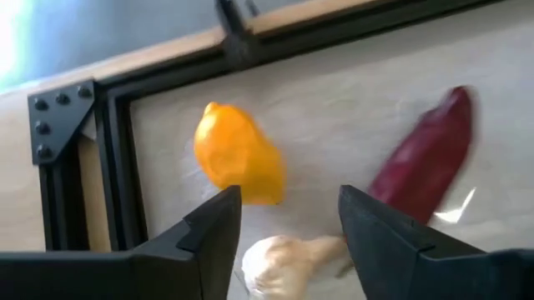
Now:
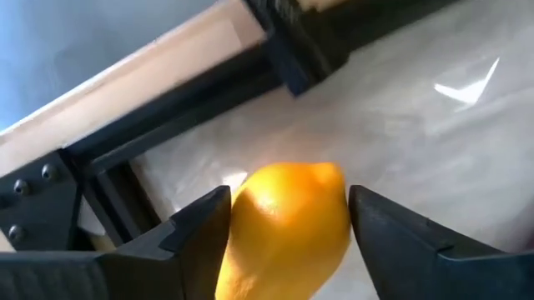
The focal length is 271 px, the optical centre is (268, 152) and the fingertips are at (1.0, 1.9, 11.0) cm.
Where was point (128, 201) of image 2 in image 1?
[119, 121]
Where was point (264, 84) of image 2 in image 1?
[219, 63]
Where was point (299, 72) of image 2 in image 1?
[237, 57]
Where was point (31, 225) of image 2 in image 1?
[52, 124]
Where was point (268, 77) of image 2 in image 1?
[221, 60]
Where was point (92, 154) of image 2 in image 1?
[111, 86]
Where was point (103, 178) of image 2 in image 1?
[111, 102]
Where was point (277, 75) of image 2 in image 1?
[226, 59]
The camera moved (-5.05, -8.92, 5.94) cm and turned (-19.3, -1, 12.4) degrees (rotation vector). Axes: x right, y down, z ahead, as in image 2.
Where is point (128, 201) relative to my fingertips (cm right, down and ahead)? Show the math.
Same point in image 1: (119, 121)
Lens distortion: small
Without the rotation = (119, 121) rotated by (19.3, 1, -12.4) degrees = (100, 59)
Parallax in y = 59 - 201 = -142 px
Pixels from centre = 59 - 152 = -93 px
Depth = (focal length × move down - pixels from centre × move ahead) / parallax = (271 × (-8.92) - (-93) × 5.94) / (-142) = (-2417.32 - (-552.42)) / (-142) = -1864.9 / (-142) = 13.1 cm
Right of the camera = (x - centre x) × depth / focal length = (128 - 268) × 13.1 / 271 = -6.8 cm
Down from the camera = (y - centre y) × depth / focal length = (201 - 152) × 13.1 / 271 = 2.4 cm
From the fingertips = (right, down, depth) - fingertips = (-6.8, 2.4, 13.1) - (1.0, 1.9, 11.0) = (-7.8, 0.5, 2.1) cm
Between the fingers? no
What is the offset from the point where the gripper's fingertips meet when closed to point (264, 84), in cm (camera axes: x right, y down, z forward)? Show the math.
Same point in image 1: (219, 63)
Lens distortion: small
Without the rotation = (219, 63) rotated by (19.3, 1, -12.4) degrees = (183, -38)
Parallax in y = -38 - 84 = -122 px
Pixels from centre = -38 - 152 = -190 px
Depth = (focal length × move down - pixels from centre × move ahead) / parallax = (271 × (-8.92) - (-190) × 5.94) / (-122) = (-2417.32 - (-1128.6)) / (-122) = -1288.72 / (-122) = 10.6 cm
Right of the camera = (x - centre x) × depth / focal length = (264 - 268) × 10.6 / 271 = -0.2 cm
Down from the camera = (y - centre y) × depth / focal length = (84 - 152) × 10.6 / 271 = -2.7 cm
From the fingertips = (right, down, depth) - fingertips = (-0.2, -2.7, 10.6) - (1.0, 1.9, 11.0) = (-1.2, -4.6, -0.4) cm
Between the fingers? no
